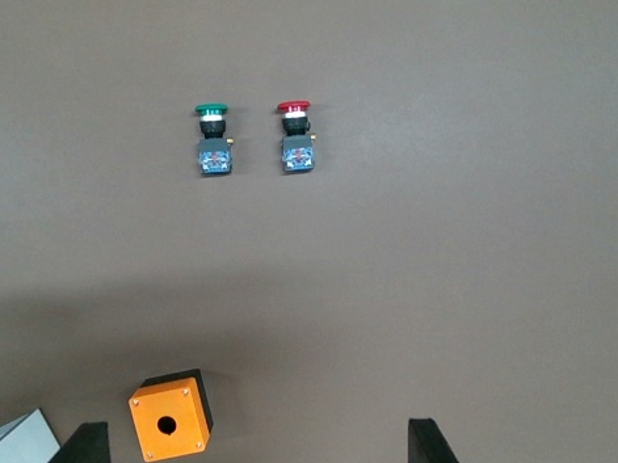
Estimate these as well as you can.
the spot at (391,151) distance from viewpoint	61 cm.
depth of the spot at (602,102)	61 cm.
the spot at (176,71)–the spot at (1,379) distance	44 cm.
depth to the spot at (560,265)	62 cm.
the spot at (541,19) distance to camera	60 cm.
